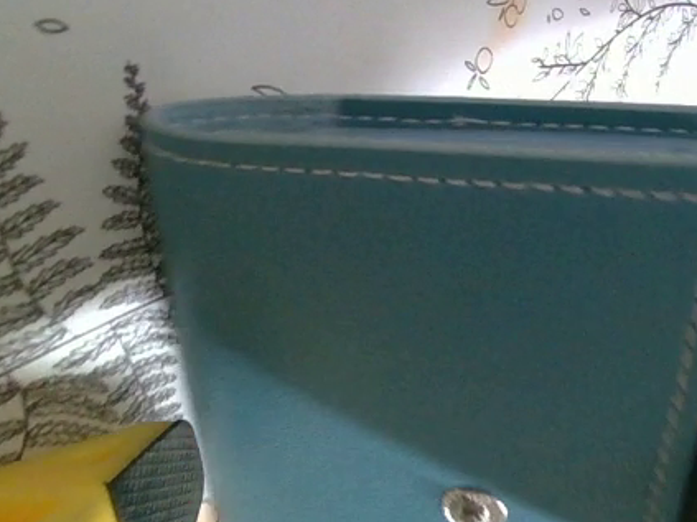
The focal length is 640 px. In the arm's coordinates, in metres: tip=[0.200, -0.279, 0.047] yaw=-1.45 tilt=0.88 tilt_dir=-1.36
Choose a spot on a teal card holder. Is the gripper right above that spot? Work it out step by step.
Teal card holder: pixel (445, 343)
Going straight down, the gripper lands at: (429, 446)
Gap right in the image ≈ -0.005 m, after correcting for the viewing angle (in raw pixels, the point is right of the landing spot)
Gap up in the image ≈ 0.023 m
Image right, in the arm's axes = (cos(yaw), sin(yaw)) = (cos(-1.45), sin(-1.45)) = (0.121, -0.993)
Image up, in the arm's axes = (-sin(yaw), cos(yaw)) = (0.993, 0.121)
Move = gap right · image right + gap up · image up = -0.005 · (0.121, -0.993) + 0.023 · (0.993, 0.121) = (0.022, 0.008) m
Target = tip + move = (0.200, -0.279) + (0.022, 0.008) = (0.222, -0.271) m
Length of the move = √(0.022² + 0.008²) = 0.023 m
Lined up (within 0.02 m)? 0.023 ≥ 0.02, so no
